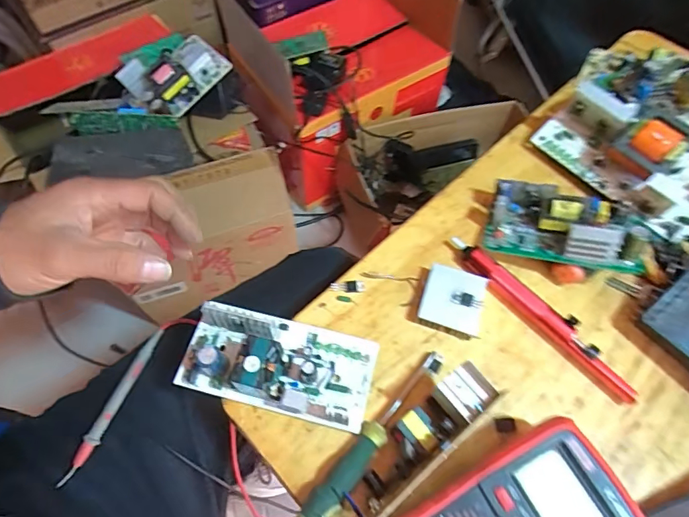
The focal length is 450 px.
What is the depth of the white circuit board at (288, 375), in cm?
34.4
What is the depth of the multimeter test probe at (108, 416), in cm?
40.4
